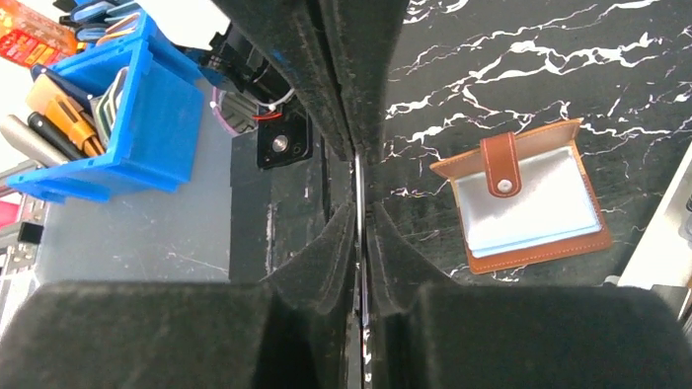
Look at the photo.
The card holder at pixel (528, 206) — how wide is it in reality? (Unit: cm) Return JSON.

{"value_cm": 9.9}

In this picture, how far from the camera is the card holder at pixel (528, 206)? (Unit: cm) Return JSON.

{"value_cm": 33.3}

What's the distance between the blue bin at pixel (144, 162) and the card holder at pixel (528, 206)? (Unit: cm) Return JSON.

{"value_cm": 40.1}

